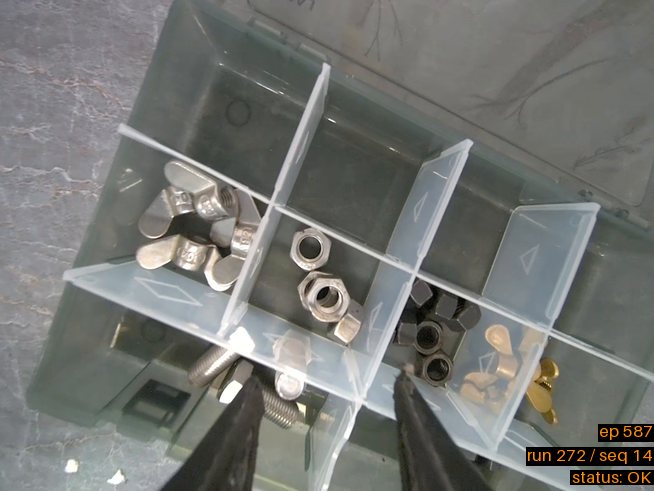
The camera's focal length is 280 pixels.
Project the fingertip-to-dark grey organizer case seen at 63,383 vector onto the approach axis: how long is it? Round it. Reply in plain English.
The fingertips would draw even with the dark grey organizer case seen at 63,383 after a forward move of 4 cm.
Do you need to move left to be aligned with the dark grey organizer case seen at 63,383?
yes
